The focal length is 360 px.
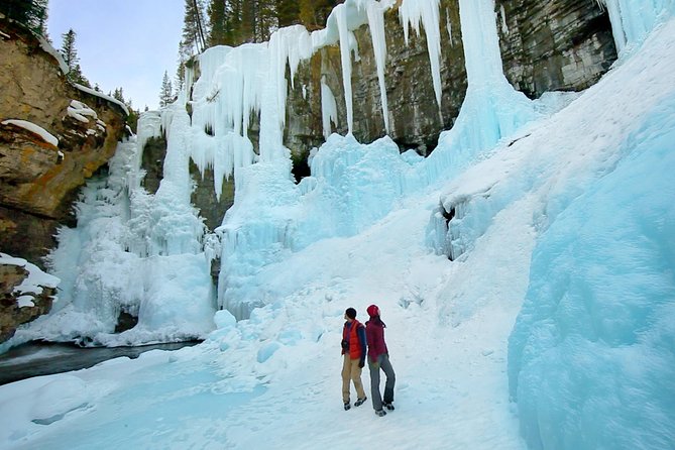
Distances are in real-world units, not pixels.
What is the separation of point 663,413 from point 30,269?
12916mm

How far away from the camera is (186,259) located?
63.1 feet

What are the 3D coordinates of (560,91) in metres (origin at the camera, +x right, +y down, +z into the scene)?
(8.24, -4.94, 13.33)

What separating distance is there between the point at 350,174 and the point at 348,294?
6.60 m

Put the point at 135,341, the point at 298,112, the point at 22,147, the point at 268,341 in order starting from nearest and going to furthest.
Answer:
the point at 268,341, the point at 22,147, the point at 135,341, the point at 298,112

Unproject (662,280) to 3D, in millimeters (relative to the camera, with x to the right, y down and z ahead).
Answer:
(2008, 346, 2229)

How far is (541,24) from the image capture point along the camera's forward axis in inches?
540

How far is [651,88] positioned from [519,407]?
3920 mm

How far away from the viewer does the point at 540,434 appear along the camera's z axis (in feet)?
8.80

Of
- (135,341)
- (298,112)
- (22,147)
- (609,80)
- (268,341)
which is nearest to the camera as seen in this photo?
(609,80)

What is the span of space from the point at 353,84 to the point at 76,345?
1928cm

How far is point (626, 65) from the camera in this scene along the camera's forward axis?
600cm

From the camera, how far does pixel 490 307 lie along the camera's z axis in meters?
5.83

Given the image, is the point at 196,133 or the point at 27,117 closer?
the point at 27,117

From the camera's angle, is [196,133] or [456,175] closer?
[456,175]

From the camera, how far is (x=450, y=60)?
1609 centimetres

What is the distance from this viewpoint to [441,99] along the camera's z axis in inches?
658

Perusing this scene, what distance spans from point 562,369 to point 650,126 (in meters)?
2.59

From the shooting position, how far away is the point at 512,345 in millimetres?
3834

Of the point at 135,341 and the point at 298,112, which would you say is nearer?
the point at 135,341

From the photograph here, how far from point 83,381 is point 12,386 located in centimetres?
174

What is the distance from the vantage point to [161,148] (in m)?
22.6

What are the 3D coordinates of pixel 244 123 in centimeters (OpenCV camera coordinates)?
(-535, -585, 2080)
